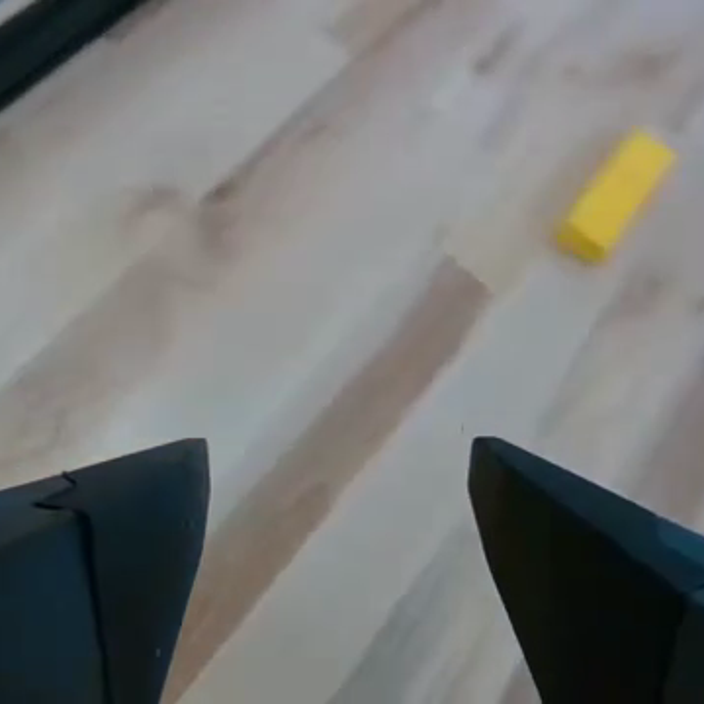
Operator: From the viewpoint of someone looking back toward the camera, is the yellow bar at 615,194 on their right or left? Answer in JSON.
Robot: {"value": "left"}
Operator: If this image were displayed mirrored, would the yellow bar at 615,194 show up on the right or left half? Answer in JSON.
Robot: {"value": "left"}
